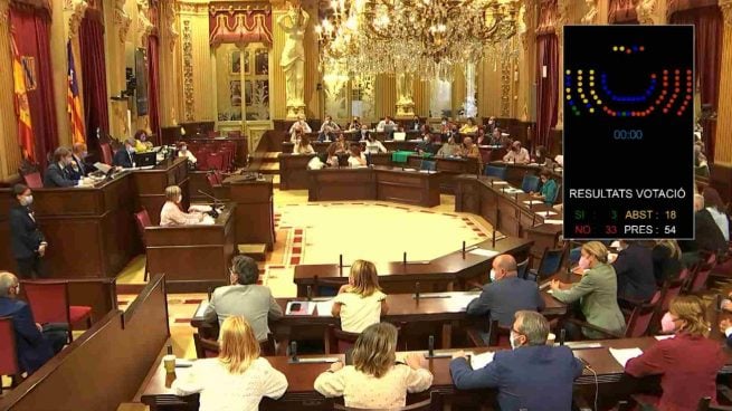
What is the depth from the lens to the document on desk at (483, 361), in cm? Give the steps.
Opposite edges: (470, 362), (493, 359)
Real size across the line of sight ≈ 13.2 cm
Apparent size = √((493 − 470)² + (362 − 359)²) = 23 px
Focal length ≈ 720 px
Depth = focal length × real size / apparent size = 720 × 13.2 / 23 = 413.2 cm
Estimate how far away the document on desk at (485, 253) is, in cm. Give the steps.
Opposite edges: (469, 250), (497, 255)
Real size across the line of sight ≈ 28.5 cm
Apparent size = √((497 − 469)² + (255 − 250)²) = 28 px
Depth = focal length × real size / apparent size = 720 × 28.5 / 28 = 732.9 cm
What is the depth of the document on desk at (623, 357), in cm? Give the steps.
Opposite edges: (609, 352), (642, 352)
Real size across the line of sight ≈ 19.4 cm
Apparent size = 642 − 609 = 33 px
Depth = focal length × real size / apparent size = 720 × 19.4 / 33 = 423.3 cm
